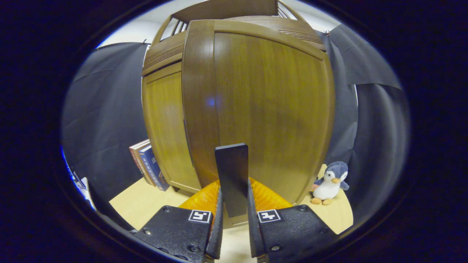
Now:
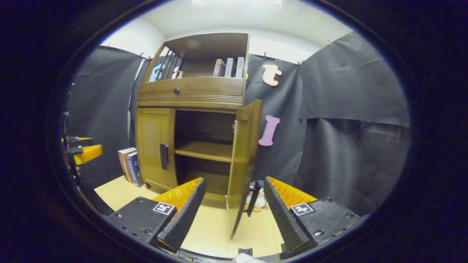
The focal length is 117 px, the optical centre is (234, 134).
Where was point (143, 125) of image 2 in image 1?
[153, 99]
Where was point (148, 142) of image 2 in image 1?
[164, 124]
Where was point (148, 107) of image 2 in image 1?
[158, 69]
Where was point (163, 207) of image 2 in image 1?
on the gripper
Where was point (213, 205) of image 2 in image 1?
hidden
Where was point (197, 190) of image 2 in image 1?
on the gripper
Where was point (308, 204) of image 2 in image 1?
on the gripper
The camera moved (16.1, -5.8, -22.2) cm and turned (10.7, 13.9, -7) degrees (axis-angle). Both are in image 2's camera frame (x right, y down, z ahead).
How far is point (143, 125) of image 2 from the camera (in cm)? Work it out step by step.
Same point in image 1: (153, 99)
Lens distortion: too large to triangulate
Estimated depth ≈ 45.7 cm
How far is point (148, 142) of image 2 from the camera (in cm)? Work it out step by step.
Same point in image 1: (164, 124)
Lens distortion: too large to triangulate
Estimated depth ≈ 47.0 cm
